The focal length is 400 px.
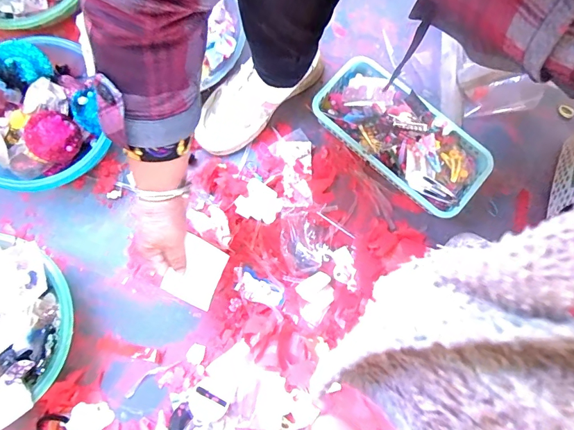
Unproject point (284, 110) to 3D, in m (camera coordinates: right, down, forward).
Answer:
(-0.003, -0.170, 0.655)

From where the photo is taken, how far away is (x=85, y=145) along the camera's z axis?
0.61 meters

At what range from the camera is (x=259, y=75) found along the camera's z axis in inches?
22.51

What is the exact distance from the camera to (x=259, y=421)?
54.0 cm

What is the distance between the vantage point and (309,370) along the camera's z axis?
55.0 centimetres

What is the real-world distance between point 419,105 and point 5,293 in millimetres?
601

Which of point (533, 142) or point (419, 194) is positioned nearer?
point (419, 194)

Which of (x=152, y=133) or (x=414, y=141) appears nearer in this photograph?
(x=152, y=133)

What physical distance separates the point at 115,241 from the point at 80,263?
5.8 centimetres

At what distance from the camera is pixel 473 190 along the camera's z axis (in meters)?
0.58

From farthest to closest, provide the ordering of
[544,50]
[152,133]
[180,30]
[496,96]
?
[496,96]
[152,133]
[180,30]
[544,50]

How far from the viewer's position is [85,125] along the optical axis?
57.0cm

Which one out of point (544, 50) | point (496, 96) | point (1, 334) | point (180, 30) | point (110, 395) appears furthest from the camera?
point (496, 96)

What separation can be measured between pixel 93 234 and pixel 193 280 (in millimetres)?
215

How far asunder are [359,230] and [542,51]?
0.43m

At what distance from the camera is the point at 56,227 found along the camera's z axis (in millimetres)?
603

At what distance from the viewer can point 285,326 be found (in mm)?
562

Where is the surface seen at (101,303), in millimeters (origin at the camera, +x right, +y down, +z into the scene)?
(-269, 128, 585)

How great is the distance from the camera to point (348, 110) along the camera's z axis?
62.0 centimetres

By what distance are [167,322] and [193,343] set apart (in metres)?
0.05

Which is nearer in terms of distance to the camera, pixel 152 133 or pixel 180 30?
pixel 180 30

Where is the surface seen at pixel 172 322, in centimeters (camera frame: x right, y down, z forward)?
(-16.6, 15.6, 58.3)

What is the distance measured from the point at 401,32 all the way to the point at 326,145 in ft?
0.81
